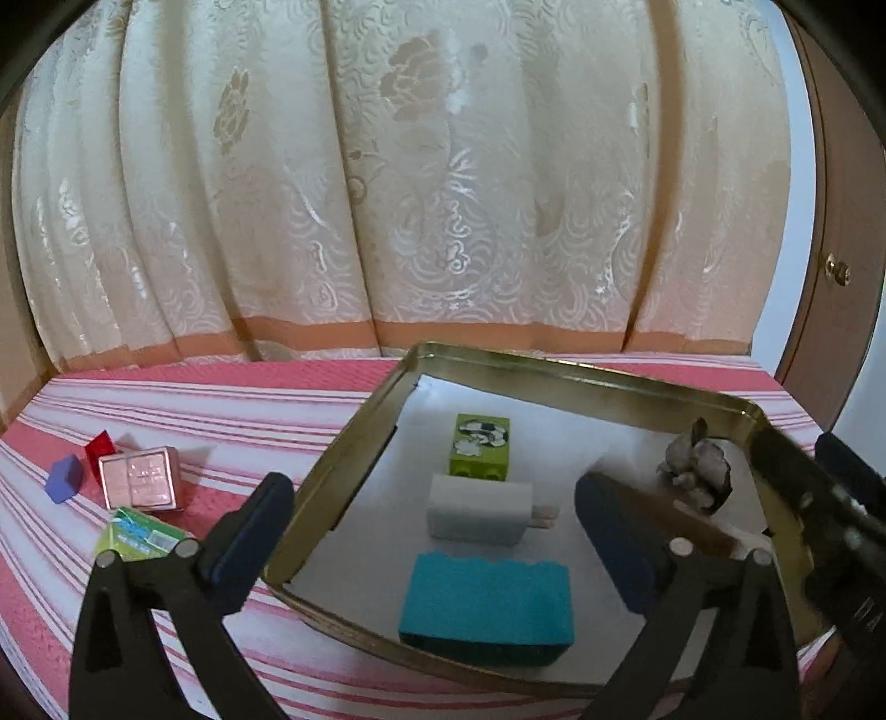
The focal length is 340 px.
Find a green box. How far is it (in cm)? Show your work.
Pixel: (481, 441)
Edges: (452, 444), (508, 450)
Span in pixels = √((508 - 452)² + (450 - 444)²) = 56 px
Actual span ≈ 3.1 cm
Depth = focal length × actual span / span in pixels = 340 × 3.1 / 56 = 18.8 cm
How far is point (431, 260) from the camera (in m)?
0.287
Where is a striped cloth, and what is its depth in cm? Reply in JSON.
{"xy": [238, 423], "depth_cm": 24.9}
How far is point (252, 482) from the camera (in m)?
0.200
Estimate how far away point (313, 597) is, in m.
0.132
